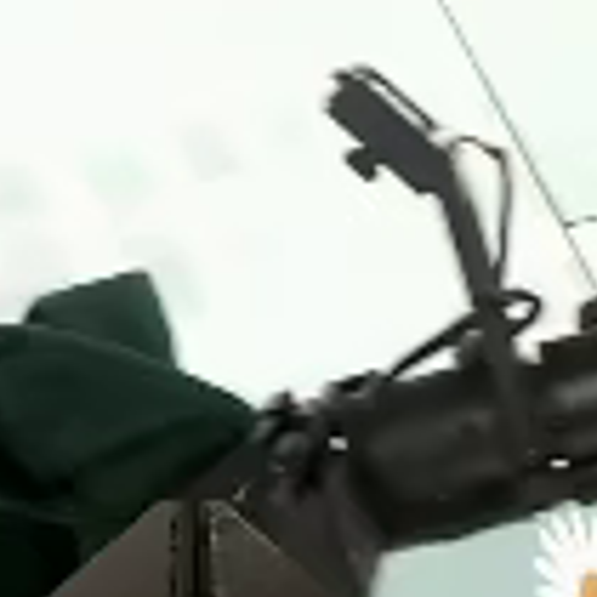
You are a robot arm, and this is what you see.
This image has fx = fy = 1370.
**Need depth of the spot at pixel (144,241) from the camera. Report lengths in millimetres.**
Its depth is about 715 mm.

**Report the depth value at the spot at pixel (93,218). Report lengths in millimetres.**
Estimated at 698 mm.

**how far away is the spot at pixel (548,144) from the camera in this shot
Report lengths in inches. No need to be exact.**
I'd say 41 in.

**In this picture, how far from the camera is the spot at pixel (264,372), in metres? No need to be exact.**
Somewhere near 0.73 m.

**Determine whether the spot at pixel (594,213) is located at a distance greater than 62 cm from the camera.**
yes

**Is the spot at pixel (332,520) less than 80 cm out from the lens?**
yes

